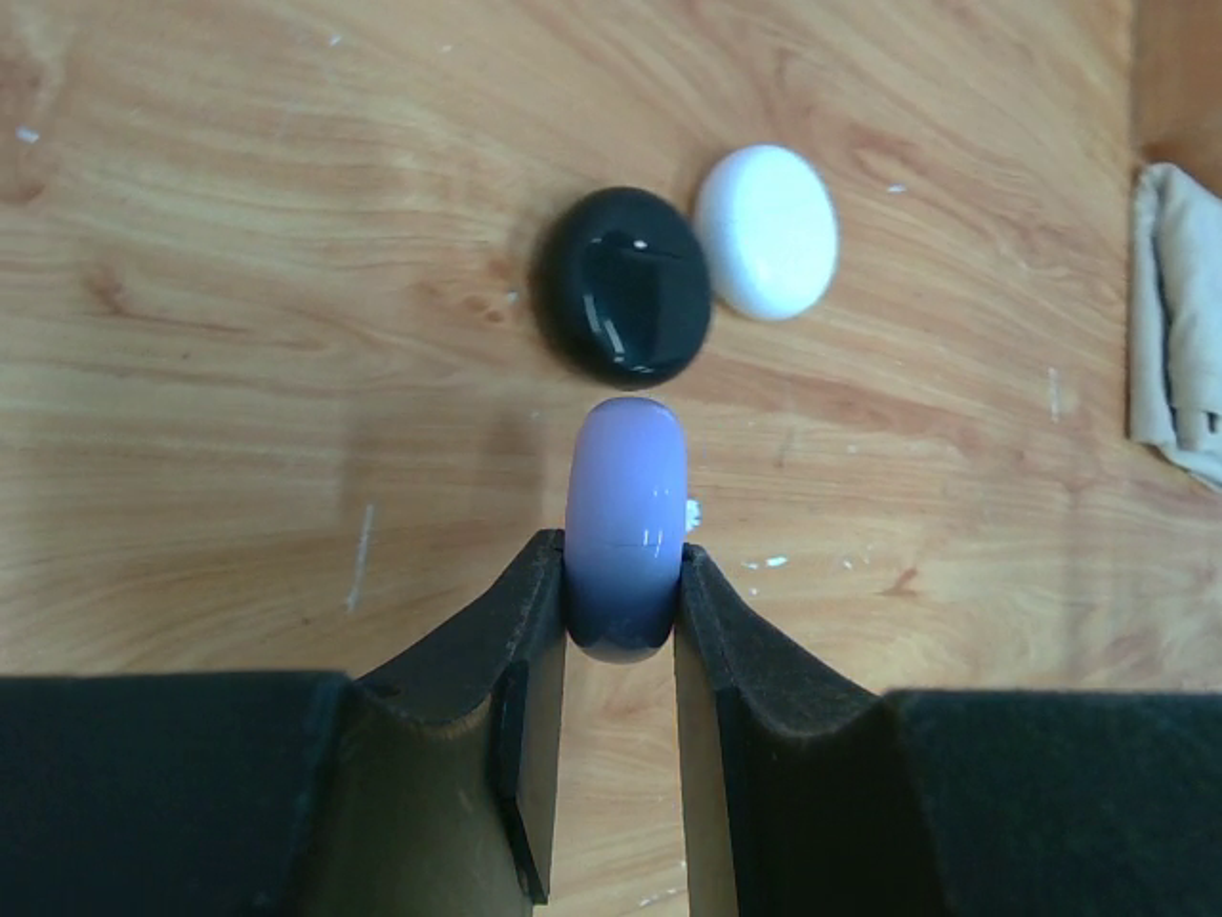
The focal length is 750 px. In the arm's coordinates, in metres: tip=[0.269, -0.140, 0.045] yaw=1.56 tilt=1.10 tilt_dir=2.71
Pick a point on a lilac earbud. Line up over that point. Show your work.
Lilac earbud: pixel (625, 514)
Where the gripper would land: (520, 550)
Gap right in the image ~ -0.018 m (as if seen from straight overhead; perspective puts the point's pixel right of the landing spot)
Gap up in the image ~ 0.008 m
Image right, in the arm's axes = (cos(yaw), sin(yaw)) = (cos(1.56), sin(1.56)) = (0.011, 1.000)
Image up, in the arm's axes = (-sin(yaw), cos(yaw)) = (-1.000, 0.011)
Move = gap right * image right + gap up * image up = -0.018 * (0.011, 1.000) + 0.008 * (-1.000, 0.011) = (-0.008, -0.018) m
Target = tip + move = (0.269, -0.140) + (-0.008, -0.018) = (0.261, -0.158) m
Distance to move = sqrt((-0.008)**2 + (-0.018)**2) = 0.01970 m
Lined up before moving (within 0.02 m)? 0.01970 < 0.02, so yes
